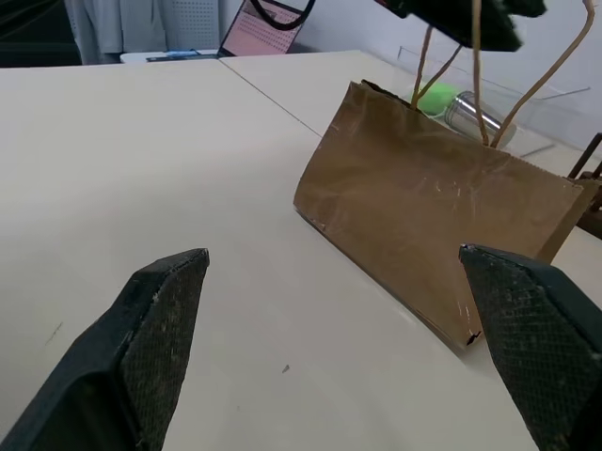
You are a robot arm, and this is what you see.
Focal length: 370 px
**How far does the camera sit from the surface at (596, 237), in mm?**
Along the camera's viewing axis, the surface at (596, 237) is 403 millimeters out.

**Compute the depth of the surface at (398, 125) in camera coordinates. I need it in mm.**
In this image, the depth of the surface at (398, 125) is roughly 285 millimeters.

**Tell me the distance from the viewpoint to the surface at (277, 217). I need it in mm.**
The distance between the lens and the surface at (277, 217) is 353 millimeters.

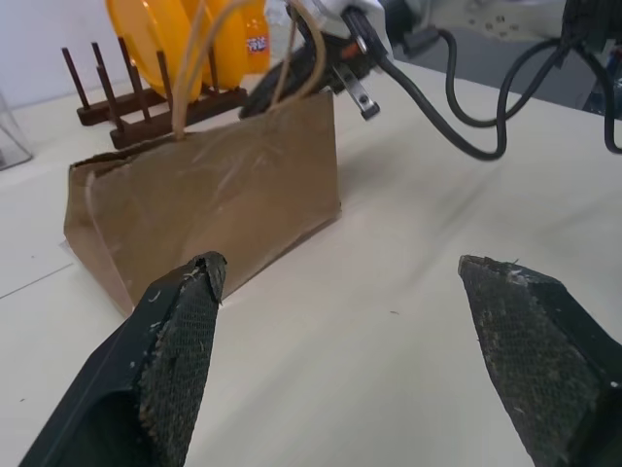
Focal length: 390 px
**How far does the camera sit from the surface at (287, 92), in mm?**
Along the camera's viewing axis, the surface at (287, 92) is 280 millimeters out.

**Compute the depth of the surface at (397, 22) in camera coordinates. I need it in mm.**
In this image, the depth of the surface at (397, 22) is roughly 278 millimeters.

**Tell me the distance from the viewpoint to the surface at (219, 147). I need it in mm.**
The distance between the lens and the surface at (219, 147) is 240 millimeters.

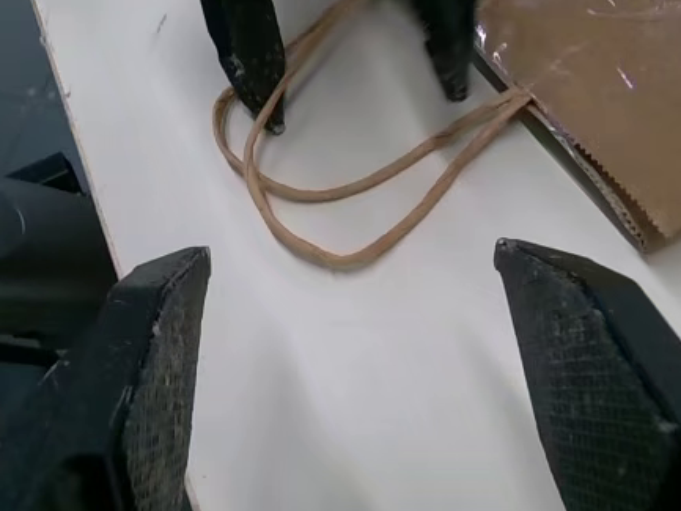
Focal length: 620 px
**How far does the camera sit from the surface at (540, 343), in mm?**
Along the camera's viewing axis, the surface at (540, 343) is 92 millimeters out.

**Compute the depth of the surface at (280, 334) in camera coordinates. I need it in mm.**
In this image, the depth of the surface at (280, 334) is roughly 178 millimeters.

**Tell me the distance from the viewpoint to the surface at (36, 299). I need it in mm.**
The distance between the lens and the surface at (36, 299) is 357 millimeters.

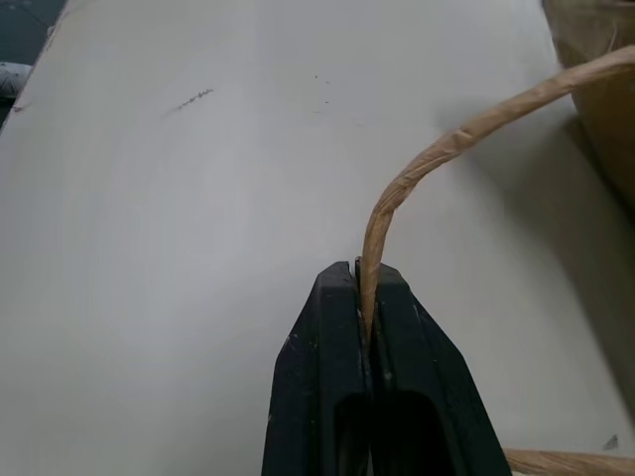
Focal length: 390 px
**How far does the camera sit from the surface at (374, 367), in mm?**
Along the camera's viewing axis, the surface at (374, 367) is 65 millimeters out.

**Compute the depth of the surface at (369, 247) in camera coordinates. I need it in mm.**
In this image, the depth of the surface at (369, 247) is roughly 83 millimeters.

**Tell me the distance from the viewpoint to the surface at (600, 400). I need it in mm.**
The distance between the lens and the surface at (600, 400) is 102 millimeters.

